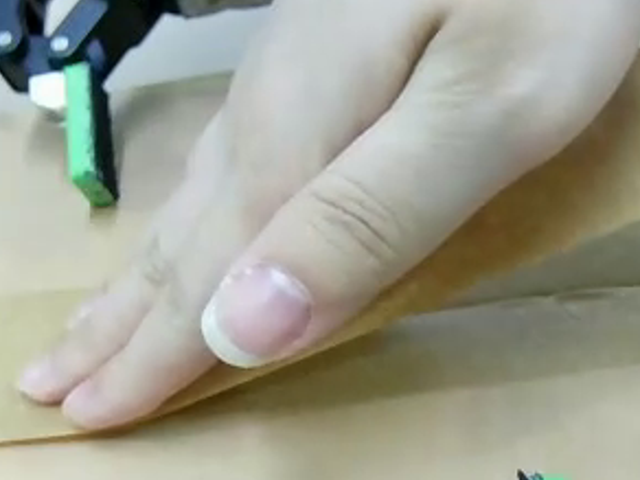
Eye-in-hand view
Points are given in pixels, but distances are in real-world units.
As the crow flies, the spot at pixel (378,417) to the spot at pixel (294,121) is 6.4 centimeters.
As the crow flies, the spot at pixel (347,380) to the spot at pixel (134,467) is 5.0 centimeters.
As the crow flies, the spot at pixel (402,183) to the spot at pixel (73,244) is 12.0 centimeters.
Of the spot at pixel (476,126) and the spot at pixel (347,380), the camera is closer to the spot at pixel (476,126).
